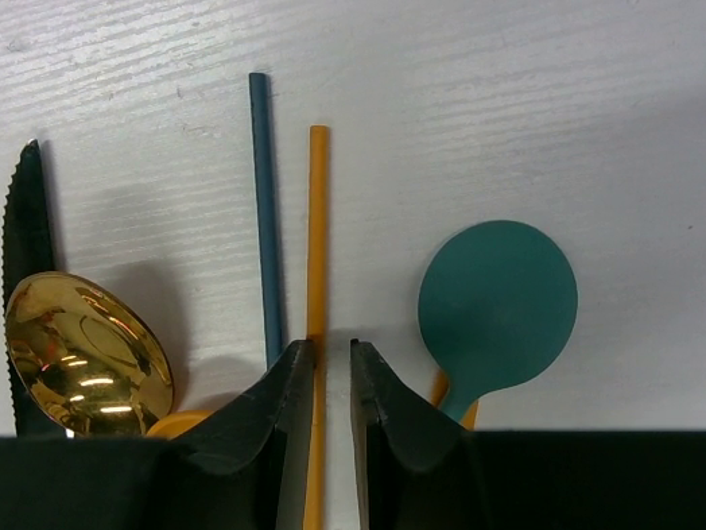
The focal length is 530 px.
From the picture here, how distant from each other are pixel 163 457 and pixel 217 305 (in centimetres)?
12.0

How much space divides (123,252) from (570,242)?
0.123 m

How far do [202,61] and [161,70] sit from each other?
1.1cm

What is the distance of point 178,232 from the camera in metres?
0.146

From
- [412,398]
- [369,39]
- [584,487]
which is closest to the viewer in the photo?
[584,487]

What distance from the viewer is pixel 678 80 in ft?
0.438

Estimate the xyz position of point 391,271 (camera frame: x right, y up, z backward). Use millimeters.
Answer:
(10, -2, -147)

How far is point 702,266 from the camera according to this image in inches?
5.72

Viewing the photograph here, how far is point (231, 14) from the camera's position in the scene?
13.1 centimetres

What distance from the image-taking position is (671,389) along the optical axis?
0.508 ft

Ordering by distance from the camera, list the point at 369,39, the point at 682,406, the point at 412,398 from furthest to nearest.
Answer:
the point at 682,406
the point at 369,39
the point at 412,398

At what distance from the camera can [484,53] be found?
13.3cm

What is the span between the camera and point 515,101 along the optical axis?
13.5cm

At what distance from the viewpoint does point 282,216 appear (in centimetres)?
14.4

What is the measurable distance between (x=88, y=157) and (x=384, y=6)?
8.7 centimetres

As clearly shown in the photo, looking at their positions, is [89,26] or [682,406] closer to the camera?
[89,26]

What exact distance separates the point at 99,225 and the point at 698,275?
0.541ft

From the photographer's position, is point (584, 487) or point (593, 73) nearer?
point (584, 487)

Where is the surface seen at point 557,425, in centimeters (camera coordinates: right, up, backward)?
(6.1, -4.8, -15.8)

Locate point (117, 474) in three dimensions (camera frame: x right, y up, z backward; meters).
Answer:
(-0.015, -0.013, -0.032)

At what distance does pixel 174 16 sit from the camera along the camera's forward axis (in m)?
0.131

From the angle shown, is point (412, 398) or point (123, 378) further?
point (123, 378)

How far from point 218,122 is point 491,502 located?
0.126m
